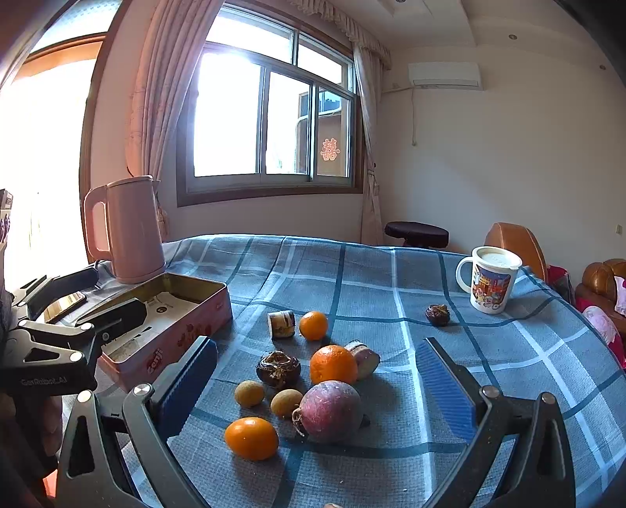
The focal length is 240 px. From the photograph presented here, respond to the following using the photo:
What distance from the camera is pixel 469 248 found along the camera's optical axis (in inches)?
81.03

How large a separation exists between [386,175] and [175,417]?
2.755 m

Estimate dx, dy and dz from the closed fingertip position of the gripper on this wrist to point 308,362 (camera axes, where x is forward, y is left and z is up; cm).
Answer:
(12.2, 1.0, -6.7)

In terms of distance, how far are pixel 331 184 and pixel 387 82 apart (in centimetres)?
152.5

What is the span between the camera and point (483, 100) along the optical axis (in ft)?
4.828

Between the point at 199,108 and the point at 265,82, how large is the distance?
0.543 meters

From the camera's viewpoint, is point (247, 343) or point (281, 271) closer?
point (247, 343)

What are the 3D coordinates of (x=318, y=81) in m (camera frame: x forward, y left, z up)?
(1.601, -0.021, 1.607)

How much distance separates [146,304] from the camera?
32.0cm

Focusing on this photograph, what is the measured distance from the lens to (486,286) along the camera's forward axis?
32.7cm

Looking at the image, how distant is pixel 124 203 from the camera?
0.371 m

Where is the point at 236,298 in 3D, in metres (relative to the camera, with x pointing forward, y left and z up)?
(0.385, 0.133, -0.050)

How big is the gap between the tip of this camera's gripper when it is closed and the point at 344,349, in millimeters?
91

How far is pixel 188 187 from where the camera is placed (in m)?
1.139

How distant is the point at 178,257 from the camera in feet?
1.714

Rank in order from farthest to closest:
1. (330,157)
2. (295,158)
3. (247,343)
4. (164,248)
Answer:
1. (330,157)
2. (295,158)
3. (164,248)
4. (247,343)

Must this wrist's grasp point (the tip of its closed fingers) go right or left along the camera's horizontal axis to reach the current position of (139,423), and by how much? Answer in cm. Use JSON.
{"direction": "left", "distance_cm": 5.3}

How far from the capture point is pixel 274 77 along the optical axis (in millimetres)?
1348

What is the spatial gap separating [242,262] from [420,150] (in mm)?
2392

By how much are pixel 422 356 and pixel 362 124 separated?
2.534 m

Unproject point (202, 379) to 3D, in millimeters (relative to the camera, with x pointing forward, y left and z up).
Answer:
(89, 49, -48)

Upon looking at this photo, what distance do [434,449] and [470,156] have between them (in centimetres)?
250.7

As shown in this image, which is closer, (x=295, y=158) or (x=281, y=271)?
(x=281, y=271)

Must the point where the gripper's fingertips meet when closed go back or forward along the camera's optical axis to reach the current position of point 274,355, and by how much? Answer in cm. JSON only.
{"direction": "forward", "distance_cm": 9.2}

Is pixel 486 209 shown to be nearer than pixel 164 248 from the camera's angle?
No

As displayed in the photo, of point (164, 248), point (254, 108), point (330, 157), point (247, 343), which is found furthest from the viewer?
point (330, 157)

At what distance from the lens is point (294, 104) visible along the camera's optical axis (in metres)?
1.592
